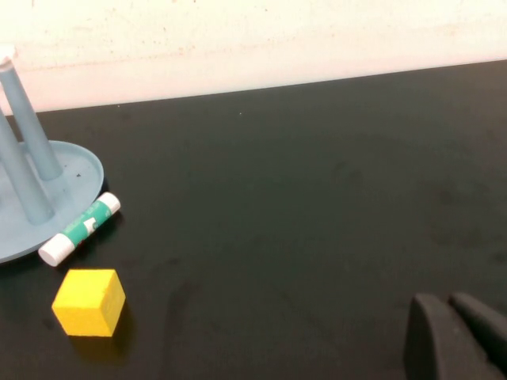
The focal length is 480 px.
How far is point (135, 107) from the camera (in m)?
0.50
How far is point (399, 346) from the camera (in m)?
0.28
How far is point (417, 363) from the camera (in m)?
0.10
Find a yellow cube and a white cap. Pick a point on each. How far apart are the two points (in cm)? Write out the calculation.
Yellow cube: at (89, 301), depth ≈ 28.8 cm
White cap: at (59, 247), depth ≈ 34.3 cm
Difference in the image plane ≈ 4.7 cm
Depth difference = 34.3 − 28.8 = 5.5 cm
Distance = √(difference in the image plane² + depth difference²) = √(4.7² + 5.5²) = 7.2 cm
